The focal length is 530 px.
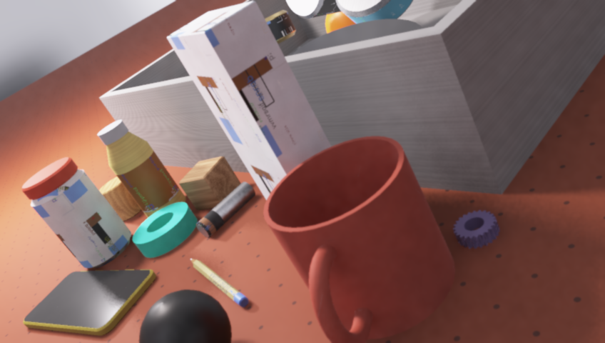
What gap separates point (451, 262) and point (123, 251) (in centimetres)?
38.9

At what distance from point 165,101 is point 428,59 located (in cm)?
38.3

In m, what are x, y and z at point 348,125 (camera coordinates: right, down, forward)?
(0.036, -0.036, 0.424)

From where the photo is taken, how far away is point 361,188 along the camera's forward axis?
1.161 feet

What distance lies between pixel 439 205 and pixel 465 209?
0.023 metres

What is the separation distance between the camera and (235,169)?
0.619 metres

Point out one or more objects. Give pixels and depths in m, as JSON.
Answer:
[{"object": "phone", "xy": [90, 301], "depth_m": 0.499}, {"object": "mug", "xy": [363, 244], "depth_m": 0.273}, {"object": "battery", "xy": [225, 209], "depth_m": 0.515}, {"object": "jar", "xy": [78, 213], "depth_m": 0.545}]

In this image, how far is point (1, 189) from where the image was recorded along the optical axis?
3.945 feet

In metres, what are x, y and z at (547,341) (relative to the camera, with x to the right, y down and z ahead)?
(0.116, 0.080, 0.253)

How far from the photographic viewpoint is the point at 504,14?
35.2 centimetres

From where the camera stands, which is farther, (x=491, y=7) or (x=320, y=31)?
(x=320, y=31)

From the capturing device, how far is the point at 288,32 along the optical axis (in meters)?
0.689

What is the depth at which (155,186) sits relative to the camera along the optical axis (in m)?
0.589

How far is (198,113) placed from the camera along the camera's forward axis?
59.0 cm

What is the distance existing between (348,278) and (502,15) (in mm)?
203

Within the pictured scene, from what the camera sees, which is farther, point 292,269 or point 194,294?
point 292,269

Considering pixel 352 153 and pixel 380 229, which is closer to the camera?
pixel 380 229

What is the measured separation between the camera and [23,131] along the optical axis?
75.24 inches
